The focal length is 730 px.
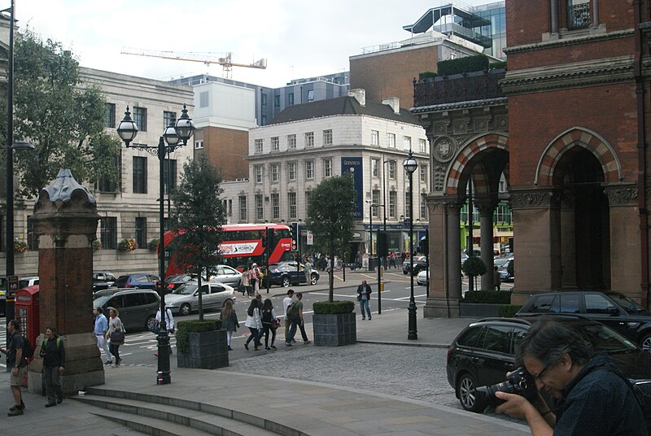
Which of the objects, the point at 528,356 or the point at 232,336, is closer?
the point at 528,356

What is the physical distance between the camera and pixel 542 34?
2259 centimetres

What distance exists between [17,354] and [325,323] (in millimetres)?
9703

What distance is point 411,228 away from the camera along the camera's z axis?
83.0ft

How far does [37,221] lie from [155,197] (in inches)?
1560

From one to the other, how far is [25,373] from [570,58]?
17.4 metres

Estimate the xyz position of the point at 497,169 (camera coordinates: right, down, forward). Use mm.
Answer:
(7286, -2050, 30766)

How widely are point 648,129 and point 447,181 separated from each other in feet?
26.5

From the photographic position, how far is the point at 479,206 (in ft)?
101

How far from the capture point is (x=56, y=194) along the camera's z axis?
15555mm

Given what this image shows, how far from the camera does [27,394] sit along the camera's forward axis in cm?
1612

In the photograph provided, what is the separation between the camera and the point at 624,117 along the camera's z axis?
20984 mm

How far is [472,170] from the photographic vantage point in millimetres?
28562

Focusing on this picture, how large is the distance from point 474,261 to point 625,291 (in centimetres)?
817

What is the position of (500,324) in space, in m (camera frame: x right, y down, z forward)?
(2.91, 1.78, 12.12)

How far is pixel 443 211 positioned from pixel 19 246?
29.2 meters

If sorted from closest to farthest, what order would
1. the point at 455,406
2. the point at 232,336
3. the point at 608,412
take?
the point at 608,412, the point at 455,406, the point at 232,336

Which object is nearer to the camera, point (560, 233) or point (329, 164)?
point (560, 233)

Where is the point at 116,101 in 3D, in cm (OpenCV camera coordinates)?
(-1506, -843, 5244)

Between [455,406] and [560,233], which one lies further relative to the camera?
[560,233]

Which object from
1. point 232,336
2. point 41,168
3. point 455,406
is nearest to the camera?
point 455,406

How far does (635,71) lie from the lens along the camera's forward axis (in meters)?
20.5

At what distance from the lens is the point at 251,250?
55.3 meters
